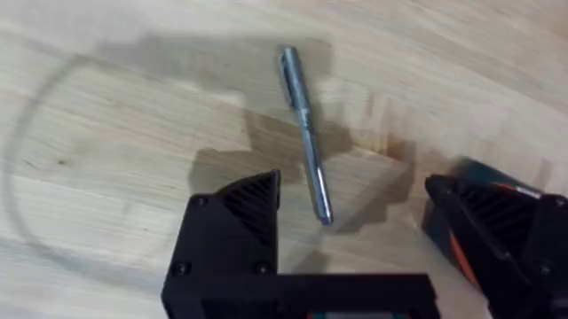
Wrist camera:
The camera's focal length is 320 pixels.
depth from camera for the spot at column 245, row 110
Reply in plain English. The spot at column 245, row 110 appears at a camera distance of 0.249 meters.
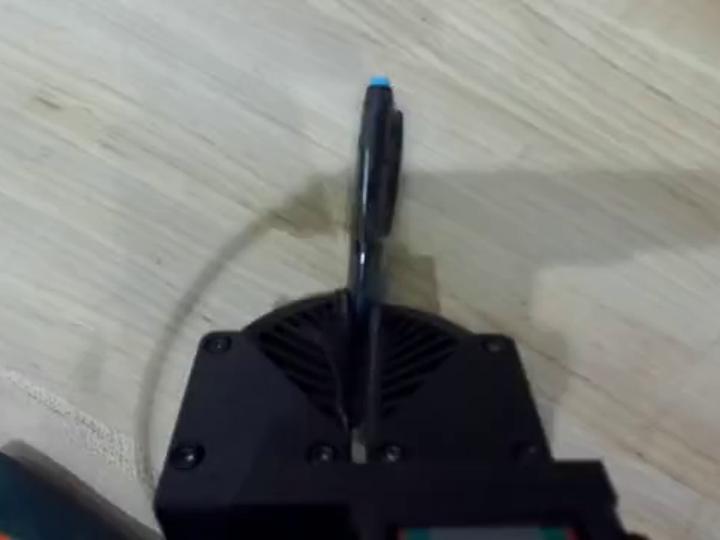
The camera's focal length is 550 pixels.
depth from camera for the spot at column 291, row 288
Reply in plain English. The spot at column 291, row 288 appears at a camera distance of 0.212 meters.
